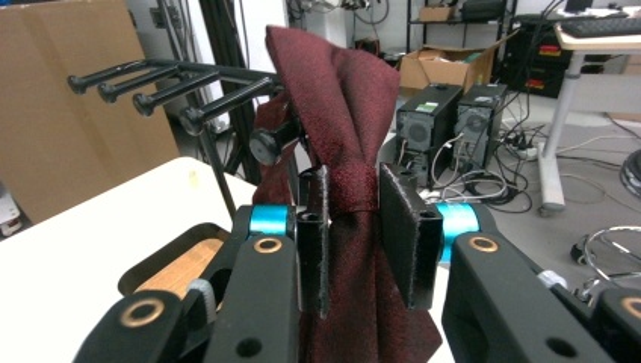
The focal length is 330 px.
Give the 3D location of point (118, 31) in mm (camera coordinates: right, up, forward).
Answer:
(-902, 672, 1459)

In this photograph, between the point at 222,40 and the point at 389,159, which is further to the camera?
the point at 389,159

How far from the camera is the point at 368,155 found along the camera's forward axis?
10.9 centimetres

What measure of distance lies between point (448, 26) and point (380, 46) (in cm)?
67.9

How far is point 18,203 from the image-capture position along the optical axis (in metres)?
1.422

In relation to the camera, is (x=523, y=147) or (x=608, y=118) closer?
(x=523, y=147)

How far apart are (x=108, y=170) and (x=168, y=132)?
0.348 m

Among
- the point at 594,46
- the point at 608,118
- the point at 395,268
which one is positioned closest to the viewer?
the point at 395,268

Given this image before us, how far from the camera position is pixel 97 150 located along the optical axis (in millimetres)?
1562

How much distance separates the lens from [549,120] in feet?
6.861

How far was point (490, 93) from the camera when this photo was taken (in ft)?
5.018

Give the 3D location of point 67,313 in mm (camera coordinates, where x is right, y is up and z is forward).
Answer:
(-223, -117, 288)

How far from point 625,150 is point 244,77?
2.184 meters

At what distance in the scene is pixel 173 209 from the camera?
410mm

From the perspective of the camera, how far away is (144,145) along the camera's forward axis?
170.9 centimetres

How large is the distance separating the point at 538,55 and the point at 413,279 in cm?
290.6

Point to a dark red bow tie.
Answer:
(339, 97)

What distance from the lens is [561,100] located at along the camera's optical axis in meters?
1.374
